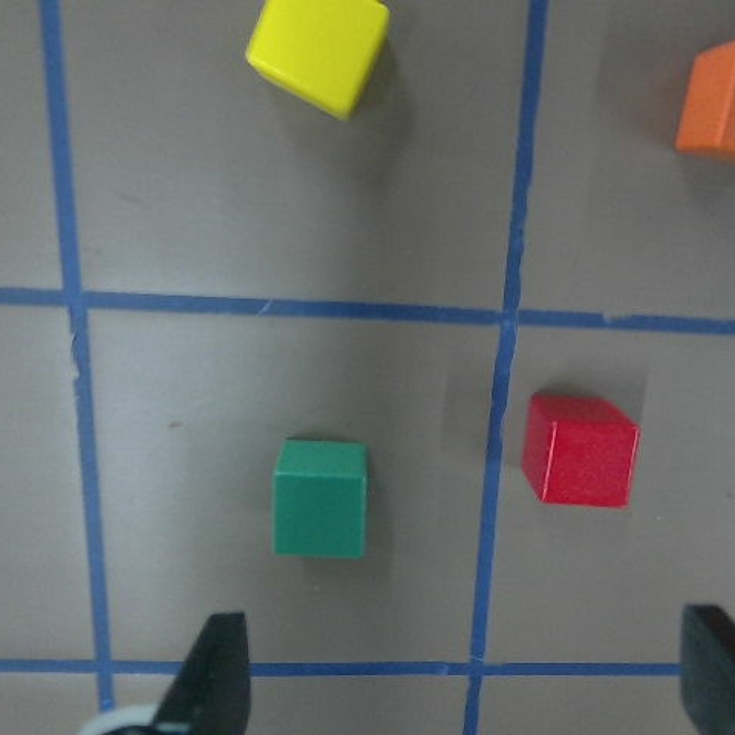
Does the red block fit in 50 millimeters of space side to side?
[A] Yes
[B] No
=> B
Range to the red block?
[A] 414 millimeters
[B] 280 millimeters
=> A
